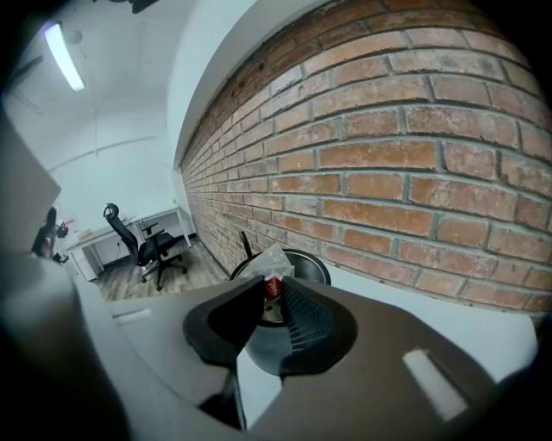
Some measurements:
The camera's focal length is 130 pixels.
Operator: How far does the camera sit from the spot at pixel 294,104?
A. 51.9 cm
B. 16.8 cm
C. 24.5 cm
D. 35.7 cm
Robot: C.
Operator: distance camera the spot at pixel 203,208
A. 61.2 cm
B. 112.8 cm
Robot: B.
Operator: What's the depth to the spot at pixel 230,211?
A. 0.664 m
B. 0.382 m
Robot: A.
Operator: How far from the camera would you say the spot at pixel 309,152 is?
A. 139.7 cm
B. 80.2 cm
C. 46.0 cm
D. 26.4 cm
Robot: D.
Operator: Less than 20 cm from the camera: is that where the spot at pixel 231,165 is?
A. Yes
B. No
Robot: B.
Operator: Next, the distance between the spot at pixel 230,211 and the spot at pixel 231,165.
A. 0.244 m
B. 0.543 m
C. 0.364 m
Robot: A.
